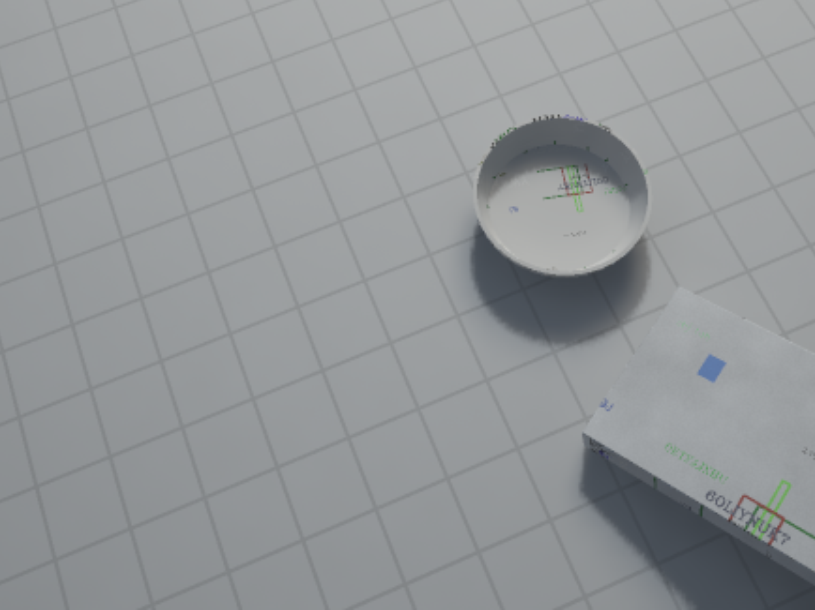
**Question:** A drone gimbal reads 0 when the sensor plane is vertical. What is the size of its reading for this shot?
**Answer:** 70 degrees

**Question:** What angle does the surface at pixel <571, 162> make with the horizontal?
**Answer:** 0 degrees

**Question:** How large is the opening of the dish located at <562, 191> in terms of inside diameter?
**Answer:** 7 centimetres

